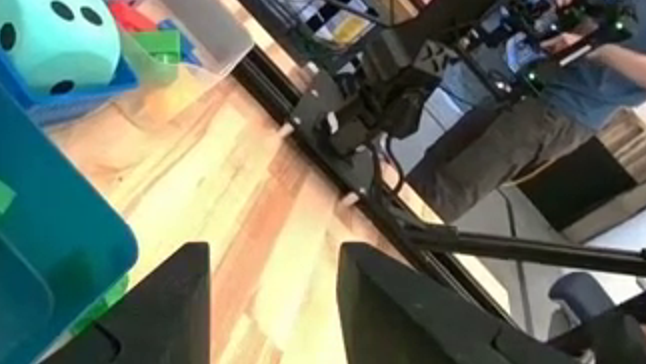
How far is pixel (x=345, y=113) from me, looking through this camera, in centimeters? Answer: 74.5 cm, roughly.
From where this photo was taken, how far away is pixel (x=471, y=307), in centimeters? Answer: Its depth is about 8.4 cm.
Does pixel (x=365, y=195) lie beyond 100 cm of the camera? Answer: nope
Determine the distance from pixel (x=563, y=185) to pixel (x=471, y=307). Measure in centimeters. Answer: Close to 508.1 cm.
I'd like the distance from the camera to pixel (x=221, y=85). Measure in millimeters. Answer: Roughly 682 mm.
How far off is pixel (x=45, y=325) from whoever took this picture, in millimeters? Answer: 337 mm from the camera.
